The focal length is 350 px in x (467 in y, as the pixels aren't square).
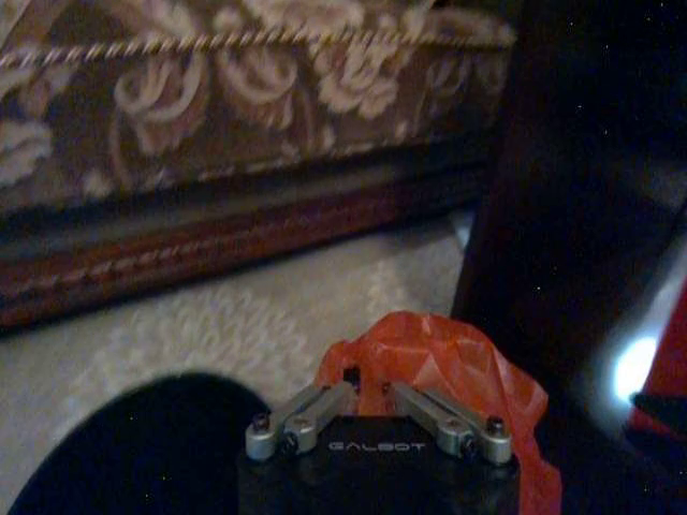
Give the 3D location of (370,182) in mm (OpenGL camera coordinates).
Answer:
(61, 154, -922)

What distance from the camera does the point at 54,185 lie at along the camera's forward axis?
506 mm

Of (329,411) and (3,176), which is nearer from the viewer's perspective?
(329,411)

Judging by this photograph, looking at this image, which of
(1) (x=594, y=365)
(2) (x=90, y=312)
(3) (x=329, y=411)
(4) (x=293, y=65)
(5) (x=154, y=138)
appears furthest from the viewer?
(2) (x=90, y=312)

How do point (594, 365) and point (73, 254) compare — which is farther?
point (73, 254)

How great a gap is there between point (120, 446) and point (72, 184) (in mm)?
338

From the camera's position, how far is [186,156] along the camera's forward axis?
0.580 metres

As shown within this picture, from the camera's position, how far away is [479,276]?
0.622 meters

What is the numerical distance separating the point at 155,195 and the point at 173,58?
209 millimetres

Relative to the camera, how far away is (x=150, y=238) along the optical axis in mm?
690

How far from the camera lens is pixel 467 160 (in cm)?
103.9

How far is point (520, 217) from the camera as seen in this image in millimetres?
550

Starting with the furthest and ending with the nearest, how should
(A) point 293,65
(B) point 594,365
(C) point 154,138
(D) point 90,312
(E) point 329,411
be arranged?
1. (D) point 90,312
2. (A) point 293,65
3. (C) point 154,138
4. (B) point 594,365
5. (E) point 329,411

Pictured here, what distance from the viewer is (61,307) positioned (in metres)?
0.649

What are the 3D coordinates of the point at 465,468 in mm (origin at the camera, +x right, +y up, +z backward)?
(41, -54, -120)

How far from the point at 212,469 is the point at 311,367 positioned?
334 mm

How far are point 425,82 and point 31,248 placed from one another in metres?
0.793

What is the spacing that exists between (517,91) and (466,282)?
0.254 meters

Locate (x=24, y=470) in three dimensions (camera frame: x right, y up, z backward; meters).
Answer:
(-0.496, -0.242, -0.534)

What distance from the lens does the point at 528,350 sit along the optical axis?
555mm

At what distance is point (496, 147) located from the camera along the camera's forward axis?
0.552 m

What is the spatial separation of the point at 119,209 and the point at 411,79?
61.5 centimetres

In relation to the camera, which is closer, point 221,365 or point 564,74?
point 564,74
